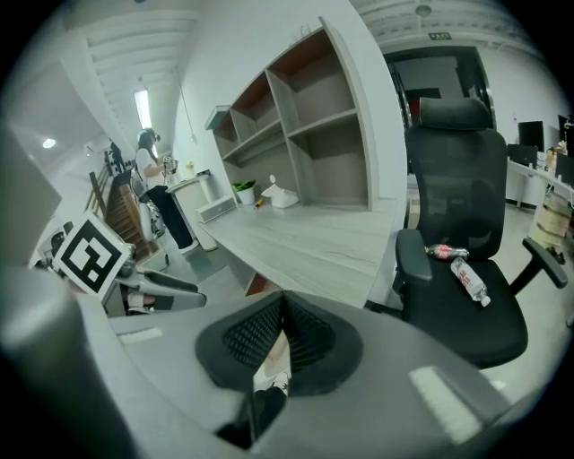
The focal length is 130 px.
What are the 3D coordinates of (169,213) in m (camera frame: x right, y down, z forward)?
(-1.303, -0.121, 1.263)

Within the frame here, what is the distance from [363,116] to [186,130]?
2194 mm

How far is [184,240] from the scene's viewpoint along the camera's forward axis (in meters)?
1.44

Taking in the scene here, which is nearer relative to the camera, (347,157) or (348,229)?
(348,229)

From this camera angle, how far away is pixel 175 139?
1.99 m

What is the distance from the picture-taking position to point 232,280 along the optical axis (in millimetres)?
1076

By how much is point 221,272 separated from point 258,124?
3.495 ft

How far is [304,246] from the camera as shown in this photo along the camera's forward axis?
0.970ft

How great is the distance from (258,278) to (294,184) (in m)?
0.48

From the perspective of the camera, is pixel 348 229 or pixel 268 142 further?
pixel 268 142

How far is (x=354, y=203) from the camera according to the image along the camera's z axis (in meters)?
0.43

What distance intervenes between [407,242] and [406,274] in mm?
128

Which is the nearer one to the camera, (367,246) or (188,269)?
(367,246)

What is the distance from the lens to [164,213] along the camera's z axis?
1.25 metres

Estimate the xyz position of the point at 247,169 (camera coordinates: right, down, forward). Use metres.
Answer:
(-0.259, -0.379, 0.887)

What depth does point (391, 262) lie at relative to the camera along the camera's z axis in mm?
475

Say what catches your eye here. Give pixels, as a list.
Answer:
- black office chair (458, 295)

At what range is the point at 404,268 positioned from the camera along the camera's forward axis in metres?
0.24
